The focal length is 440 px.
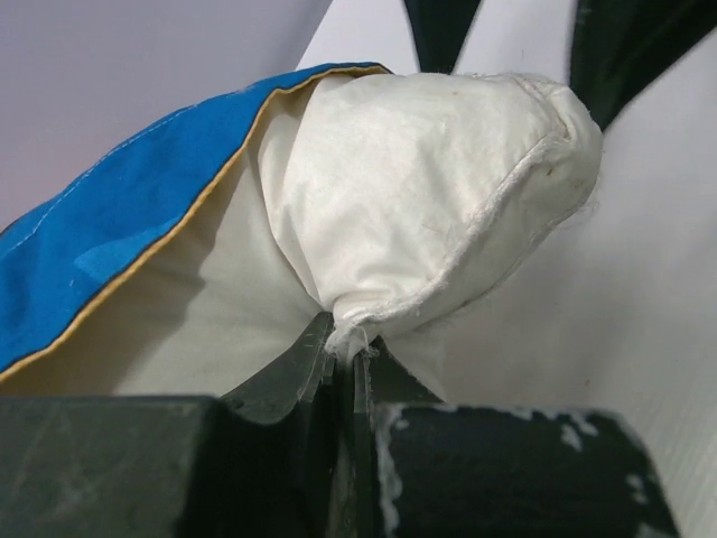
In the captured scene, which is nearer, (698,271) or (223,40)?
(698,271)

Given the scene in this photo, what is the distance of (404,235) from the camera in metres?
0.096

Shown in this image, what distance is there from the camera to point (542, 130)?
3.73 inches

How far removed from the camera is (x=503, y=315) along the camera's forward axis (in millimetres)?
365

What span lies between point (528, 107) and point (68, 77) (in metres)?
0.610

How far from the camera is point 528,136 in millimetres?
94

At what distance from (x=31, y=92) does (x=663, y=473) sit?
0.705 meters

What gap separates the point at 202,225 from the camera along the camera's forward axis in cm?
12.6

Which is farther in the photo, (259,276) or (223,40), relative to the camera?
(223,40)

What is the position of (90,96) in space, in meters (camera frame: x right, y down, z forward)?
(-0.342, -0.221, 0.543)

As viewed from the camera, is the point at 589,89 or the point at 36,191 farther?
the point at 36,191

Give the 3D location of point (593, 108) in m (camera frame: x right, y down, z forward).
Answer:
(0.089, -0.064, 0.169)

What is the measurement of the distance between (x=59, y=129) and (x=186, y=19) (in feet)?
0.723

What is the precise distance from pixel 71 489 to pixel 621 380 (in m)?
0.343

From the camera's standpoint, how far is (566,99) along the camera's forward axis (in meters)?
0.105

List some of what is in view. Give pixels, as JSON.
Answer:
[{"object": "yellow-edged pillowcase", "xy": [123, 225]}]

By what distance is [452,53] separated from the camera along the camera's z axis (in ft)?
0.778

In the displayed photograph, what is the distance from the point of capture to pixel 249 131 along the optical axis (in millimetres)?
122
